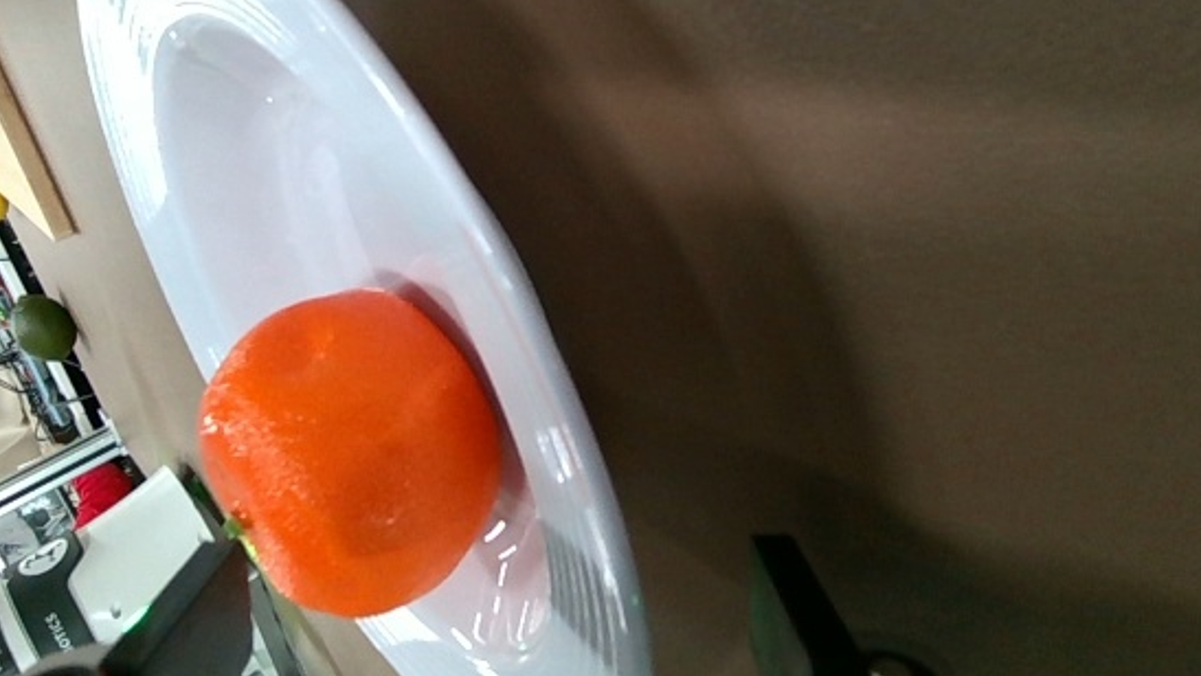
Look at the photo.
> Width of the orange at <350, 433> please.
Just about 2.4 in.
> For the plate at <286, 176> and the orange at <350, 433>, which is farther from the camera?
The plate is farther.
